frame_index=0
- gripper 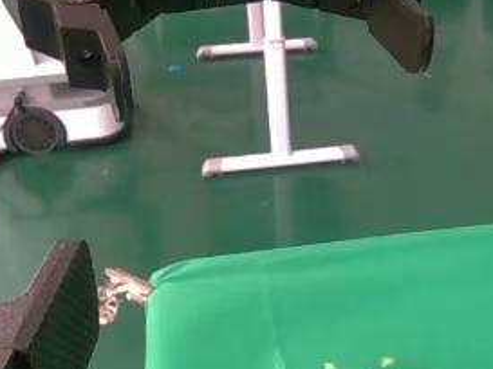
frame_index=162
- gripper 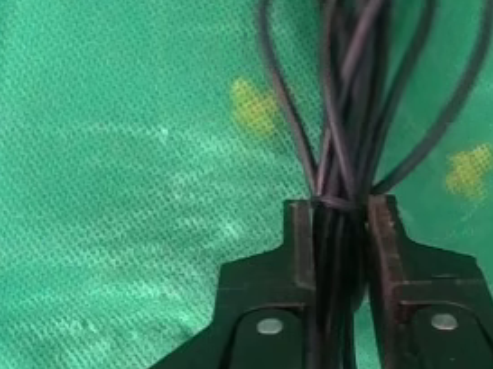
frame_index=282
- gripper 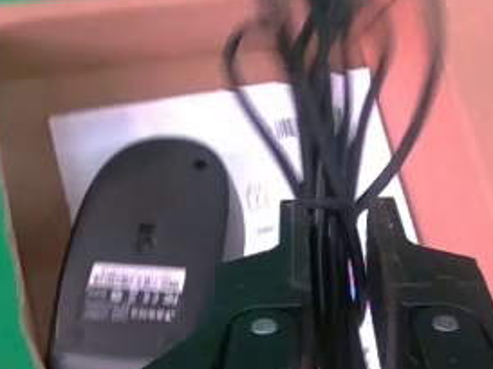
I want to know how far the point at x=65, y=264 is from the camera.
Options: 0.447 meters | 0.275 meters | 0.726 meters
0.275 meters
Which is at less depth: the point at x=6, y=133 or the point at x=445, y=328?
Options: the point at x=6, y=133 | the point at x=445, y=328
the point at x=445, y=328
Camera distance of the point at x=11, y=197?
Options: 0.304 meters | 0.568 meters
0.304 meters
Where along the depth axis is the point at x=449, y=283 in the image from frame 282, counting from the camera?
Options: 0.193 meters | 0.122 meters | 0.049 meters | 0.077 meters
0.122 meters
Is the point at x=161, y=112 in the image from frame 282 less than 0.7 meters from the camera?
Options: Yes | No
Yes
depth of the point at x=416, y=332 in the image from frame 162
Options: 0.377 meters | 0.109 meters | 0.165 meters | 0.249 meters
0.109 meters
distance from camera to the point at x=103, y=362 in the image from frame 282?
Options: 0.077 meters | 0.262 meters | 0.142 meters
0.262 meters
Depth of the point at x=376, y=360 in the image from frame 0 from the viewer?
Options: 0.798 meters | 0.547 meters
0.798 meters
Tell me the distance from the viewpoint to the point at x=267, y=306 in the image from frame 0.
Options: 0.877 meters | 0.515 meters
0.877 meters
